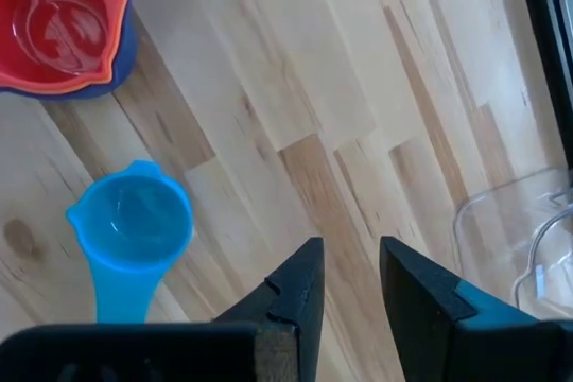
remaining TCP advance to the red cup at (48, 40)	142mm.
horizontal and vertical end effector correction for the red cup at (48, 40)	Left: 186mm / up: 70mm.
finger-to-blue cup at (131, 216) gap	221mm.
